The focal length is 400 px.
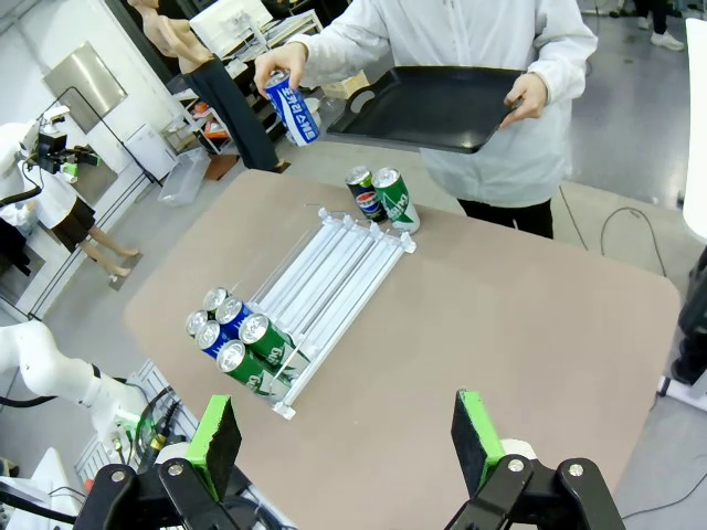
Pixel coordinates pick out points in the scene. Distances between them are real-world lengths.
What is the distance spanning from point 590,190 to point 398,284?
1526mm

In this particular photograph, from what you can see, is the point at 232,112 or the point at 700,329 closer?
the point at 700,329

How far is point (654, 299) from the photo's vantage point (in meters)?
0.480

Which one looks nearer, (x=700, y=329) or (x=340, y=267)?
(x=340, y=267)

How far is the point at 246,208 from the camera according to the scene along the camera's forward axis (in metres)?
1.060

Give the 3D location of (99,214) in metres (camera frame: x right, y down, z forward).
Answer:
(-2.766, -0.660, 3.742)

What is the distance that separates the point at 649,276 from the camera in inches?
19.81

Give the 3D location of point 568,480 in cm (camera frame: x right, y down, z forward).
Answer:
(5.1, 4.9, 7.8)

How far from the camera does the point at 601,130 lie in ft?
6.178

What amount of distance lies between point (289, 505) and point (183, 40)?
238.7 centimetres

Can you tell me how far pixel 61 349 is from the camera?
2934mm

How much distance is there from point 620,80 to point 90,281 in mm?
4836

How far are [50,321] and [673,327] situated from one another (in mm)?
4698

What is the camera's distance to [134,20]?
325.0 cm

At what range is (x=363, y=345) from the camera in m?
0.652

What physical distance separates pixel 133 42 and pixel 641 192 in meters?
4.673

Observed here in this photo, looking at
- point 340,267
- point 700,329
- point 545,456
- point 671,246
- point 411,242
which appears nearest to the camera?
point 545,456

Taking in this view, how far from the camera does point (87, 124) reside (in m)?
3.310

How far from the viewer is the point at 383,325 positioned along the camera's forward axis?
0.659 metres

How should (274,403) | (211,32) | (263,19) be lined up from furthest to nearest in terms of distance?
(263,19) > (211,32) > (274,403)

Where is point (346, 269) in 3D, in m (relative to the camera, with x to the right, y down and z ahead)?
(-0.015, -0.010, 0.759)

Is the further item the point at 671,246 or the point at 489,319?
the point at 671,246

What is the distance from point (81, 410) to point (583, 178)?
3.513 meters
